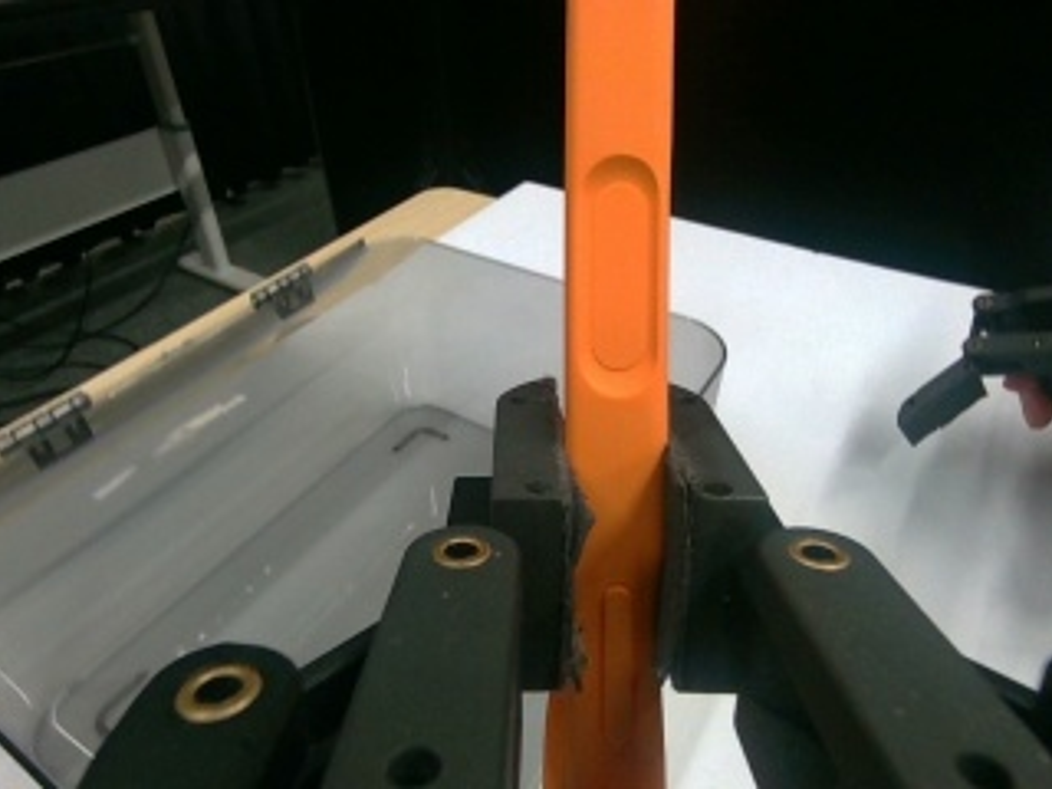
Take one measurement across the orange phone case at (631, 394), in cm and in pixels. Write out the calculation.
Actual span ≈ 1.2 cm
Edge pixels: (568, 393), (667, 395)
Span in pixels = √((667 - 568)² + (395 - 393)²) = 99 px
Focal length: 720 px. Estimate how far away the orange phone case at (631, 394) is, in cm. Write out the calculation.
Distance = focal length · actual span / span in pixels = 720 · 1.2 / 99 = 8.7 cm
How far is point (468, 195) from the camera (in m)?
0.659
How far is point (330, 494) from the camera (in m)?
0.337
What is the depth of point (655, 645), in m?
0.088
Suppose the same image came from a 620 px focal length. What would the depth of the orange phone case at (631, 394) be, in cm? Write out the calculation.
Distance = focal length · actual span / span in pixels = 620 · 1.2 / 99 = 7.5 cm
